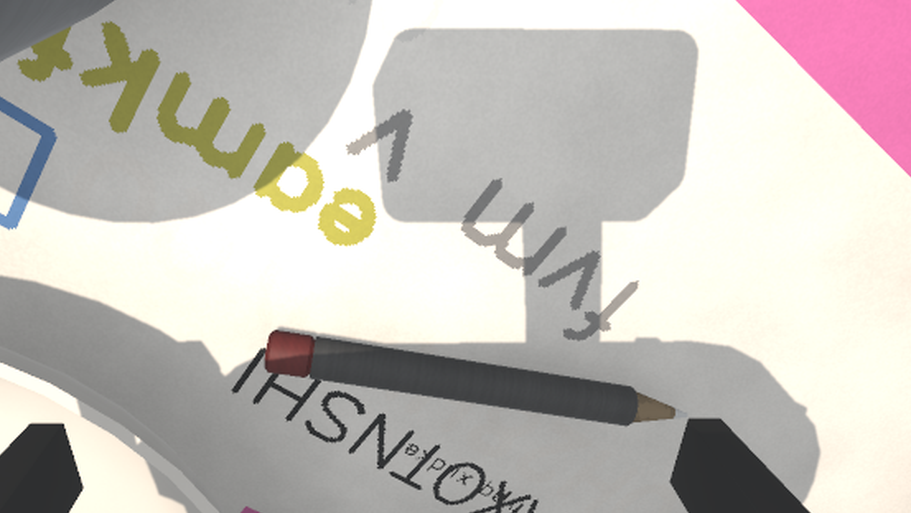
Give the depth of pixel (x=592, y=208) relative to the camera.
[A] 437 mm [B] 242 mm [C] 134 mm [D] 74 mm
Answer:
[C] 134 mm
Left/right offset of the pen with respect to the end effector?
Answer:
Right: 19 mm.
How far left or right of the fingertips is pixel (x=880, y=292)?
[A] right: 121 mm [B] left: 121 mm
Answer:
[A] right: 121 mm
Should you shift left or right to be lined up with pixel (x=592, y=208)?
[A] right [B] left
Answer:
[A] right
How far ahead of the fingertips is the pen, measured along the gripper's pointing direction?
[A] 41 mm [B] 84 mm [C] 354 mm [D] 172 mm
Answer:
[A] 41 mm
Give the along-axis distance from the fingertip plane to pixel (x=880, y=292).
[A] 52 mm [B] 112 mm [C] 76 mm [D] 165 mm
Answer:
[A] 52 mm
